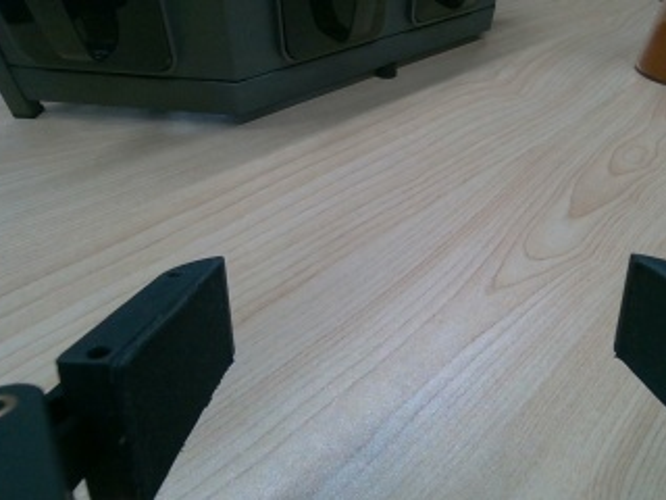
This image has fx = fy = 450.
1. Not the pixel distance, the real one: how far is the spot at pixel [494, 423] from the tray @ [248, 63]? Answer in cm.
21.3
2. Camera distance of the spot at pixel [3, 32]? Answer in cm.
24.5
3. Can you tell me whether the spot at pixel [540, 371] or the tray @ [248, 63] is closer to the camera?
spot at pixel [540, 371]
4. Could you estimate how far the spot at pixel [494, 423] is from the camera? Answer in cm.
14.4
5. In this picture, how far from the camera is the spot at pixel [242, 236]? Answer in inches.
8.3
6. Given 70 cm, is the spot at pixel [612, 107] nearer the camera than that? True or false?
true
